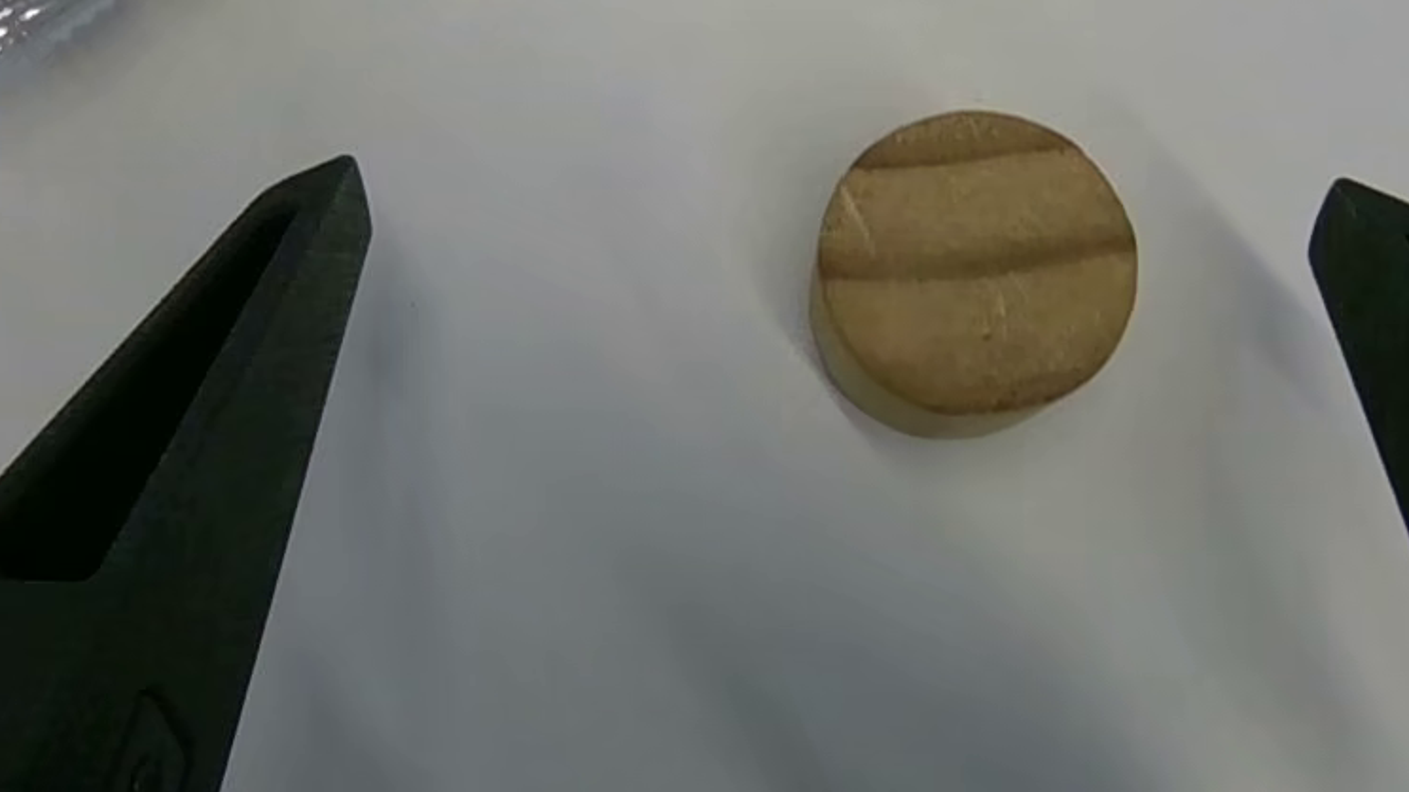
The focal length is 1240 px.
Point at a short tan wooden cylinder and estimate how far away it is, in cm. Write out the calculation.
Position in the image: (976, 268)
Edges: (813, 273), (1137, 273)
Size in pixels = 1137 - 813 = 324 px
Actual size ≈ 3.3 cm
Distance from the camera = focal length · actual size / size in pixels = 1240 · 3.3 / 324 = 12.6 cm
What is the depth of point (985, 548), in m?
0.150
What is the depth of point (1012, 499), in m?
0.152
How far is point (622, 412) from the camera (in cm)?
15.2
